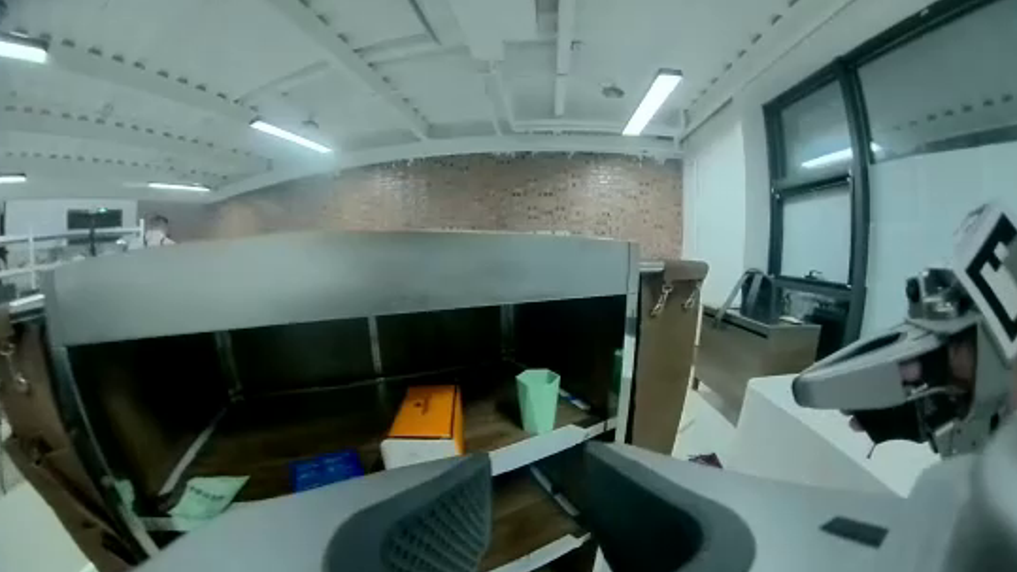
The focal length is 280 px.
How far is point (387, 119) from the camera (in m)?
2.873
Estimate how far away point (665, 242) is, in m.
3.606
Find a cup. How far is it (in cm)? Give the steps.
Position in the image: (538, 399)
Edge pixels: (537, 369), (537, 435)
Size in pixels = 435 - 369 = 66 px
Actual size ≈ 10.6 cm
Distance = focal length * actual size / size in pixels = 280 * 10.6 / 66 = 45.0 cm
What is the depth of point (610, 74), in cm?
220.2
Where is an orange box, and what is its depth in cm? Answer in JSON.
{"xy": [425, 418], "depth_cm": 34.6}
